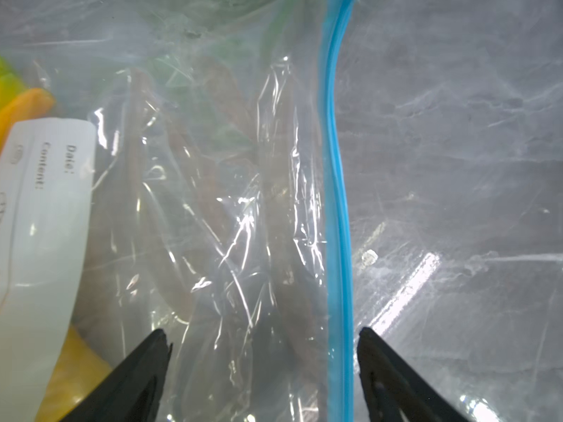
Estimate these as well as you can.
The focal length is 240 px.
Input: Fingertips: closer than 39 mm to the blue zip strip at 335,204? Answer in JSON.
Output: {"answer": false}
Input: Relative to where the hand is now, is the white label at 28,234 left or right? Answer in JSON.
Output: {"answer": "left"}
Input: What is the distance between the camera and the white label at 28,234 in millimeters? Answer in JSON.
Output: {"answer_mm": 105}
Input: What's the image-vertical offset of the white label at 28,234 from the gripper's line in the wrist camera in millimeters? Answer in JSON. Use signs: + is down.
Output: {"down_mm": -30}
